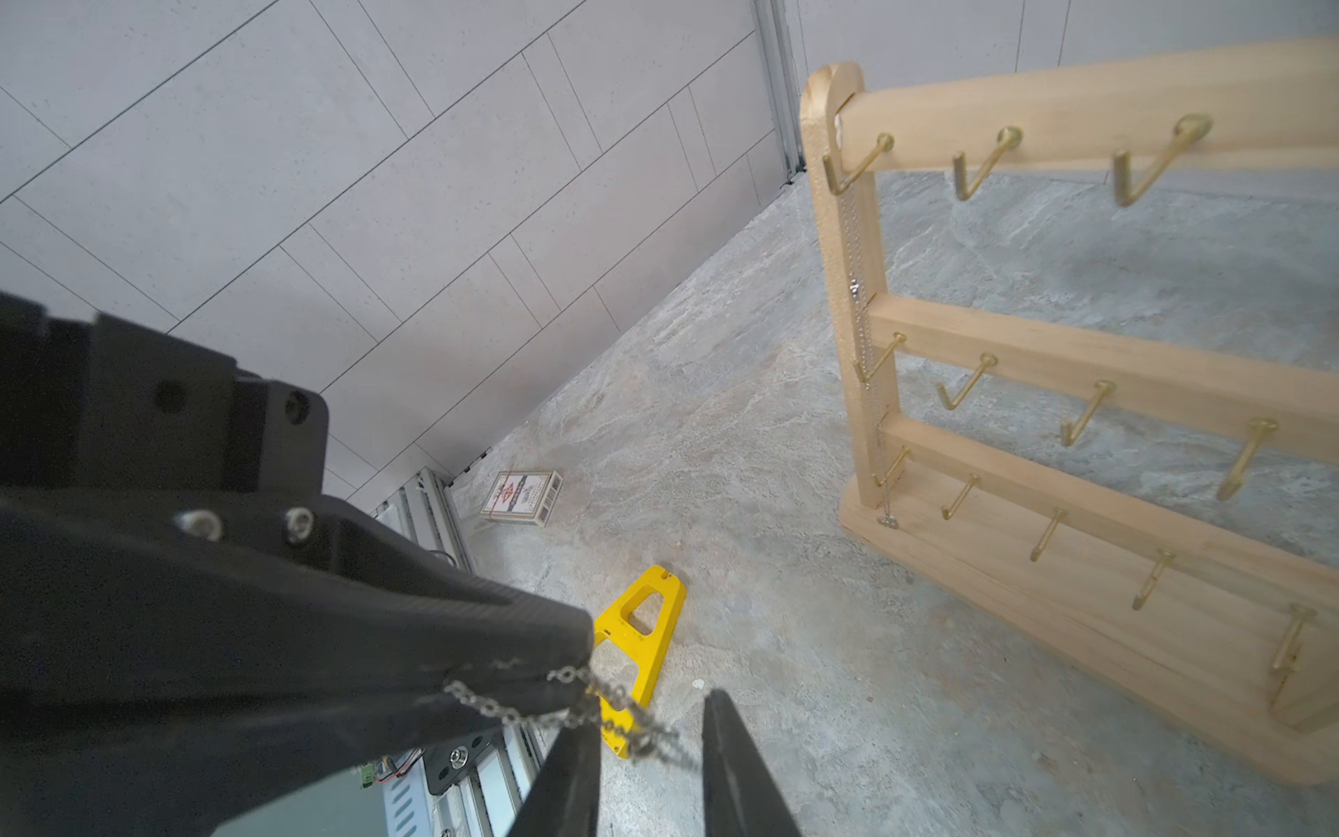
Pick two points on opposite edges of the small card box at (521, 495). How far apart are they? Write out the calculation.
Actual size ≈ 6.2 cm
Edges: (518, 523), (524, 471)
Apparent size = sqrt((524 - 518)^2 + (523 - 471)^2) = 52 px
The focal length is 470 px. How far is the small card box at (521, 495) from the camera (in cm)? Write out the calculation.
Distance = focal length * actual size / apparent size = 470 * 6.2 / 52 = 56.0 cm
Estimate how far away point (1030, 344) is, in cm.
19.3
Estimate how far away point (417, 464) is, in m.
0.705
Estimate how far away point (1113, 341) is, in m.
0.178
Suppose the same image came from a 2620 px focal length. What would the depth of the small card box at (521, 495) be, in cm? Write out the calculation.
Distance = focal length * actual size / apparent size = 2620 * 6.2 / 52 = 312.4 cm
